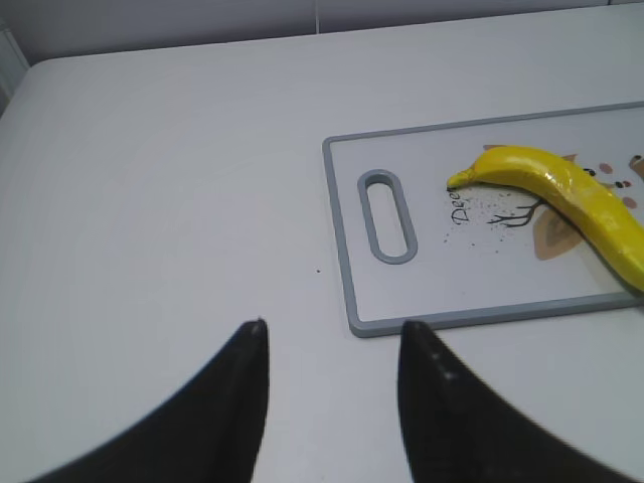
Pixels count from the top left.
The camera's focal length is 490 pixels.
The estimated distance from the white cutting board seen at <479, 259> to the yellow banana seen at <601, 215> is 97 mm.
